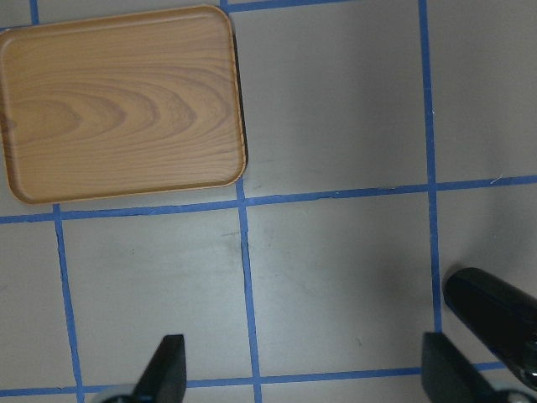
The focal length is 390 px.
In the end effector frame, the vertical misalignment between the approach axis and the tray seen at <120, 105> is fifteen centimetres up.
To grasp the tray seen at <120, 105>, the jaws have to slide left.
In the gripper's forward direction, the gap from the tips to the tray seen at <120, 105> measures thirty-five centimetres.
